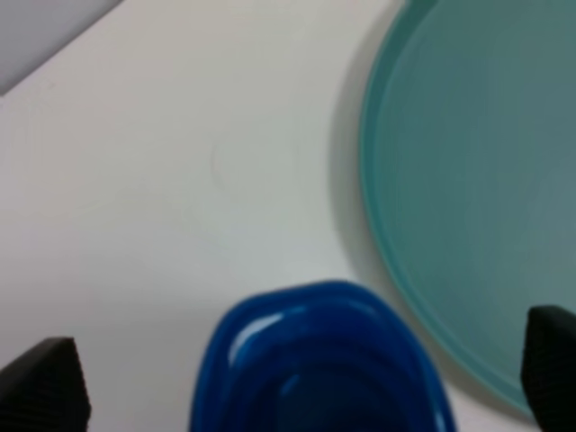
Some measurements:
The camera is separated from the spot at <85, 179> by 7.8 inches.
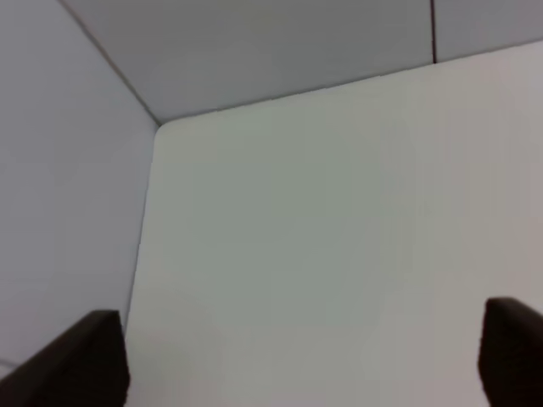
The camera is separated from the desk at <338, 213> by 22.0 inches.
